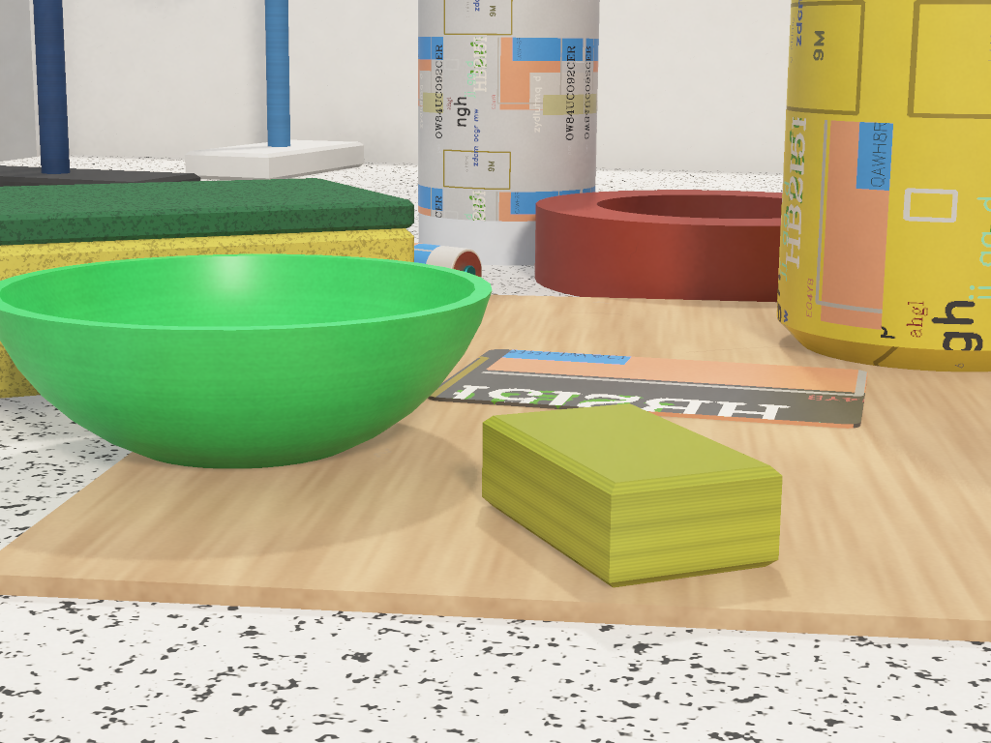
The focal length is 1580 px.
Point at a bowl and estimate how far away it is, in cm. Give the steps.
Location: (243, 370)
Opposite edges: (14, 361), (457, 361)
Span in pixels = 457 − 14 = 443 px
Real span ≈ 7.3 cm
Distance from the camera = focal length × real span ÷ span in pixels = 1580 × 7.3 ÷ 443 = 26.0 cm
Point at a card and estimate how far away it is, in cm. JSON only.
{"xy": [662, 387], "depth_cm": 33.0}
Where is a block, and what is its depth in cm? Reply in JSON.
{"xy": [632, 493], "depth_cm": 20.7}
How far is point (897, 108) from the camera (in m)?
0.34
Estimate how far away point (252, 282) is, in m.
0.32
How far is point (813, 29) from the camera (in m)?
0.35
